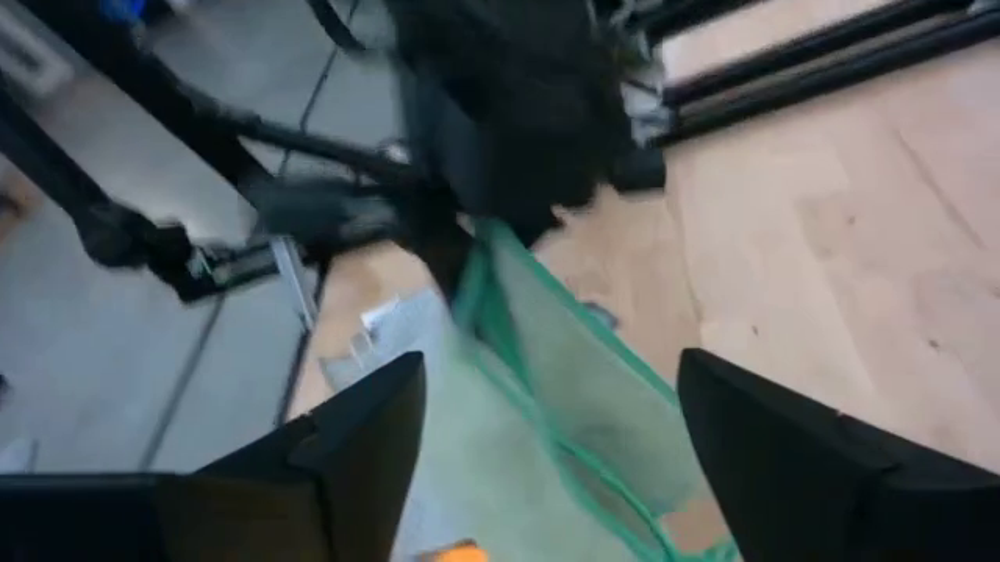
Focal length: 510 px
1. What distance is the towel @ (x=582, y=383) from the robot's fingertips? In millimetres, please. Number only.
116
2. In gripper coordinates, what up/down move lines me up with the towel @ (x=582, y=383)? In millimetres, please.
62 down
